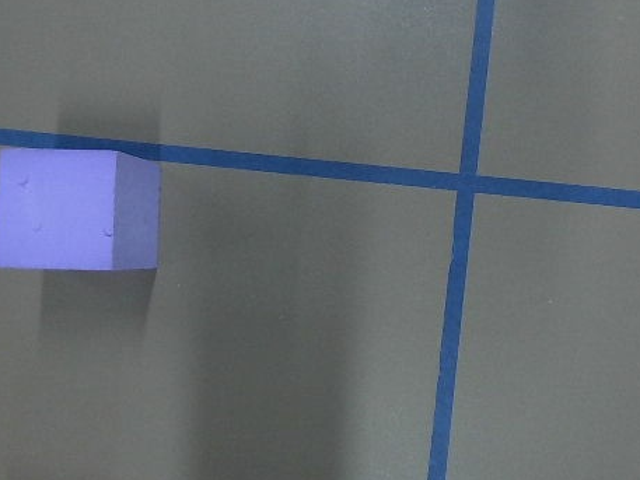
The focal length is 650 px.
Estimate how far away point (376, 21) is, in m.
0.383
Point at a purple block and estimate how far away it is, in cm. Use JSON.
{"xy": [77, 209], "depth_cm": 32.4}
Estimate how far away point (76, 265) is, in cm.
32.1
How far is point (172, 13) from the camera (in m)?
0.387
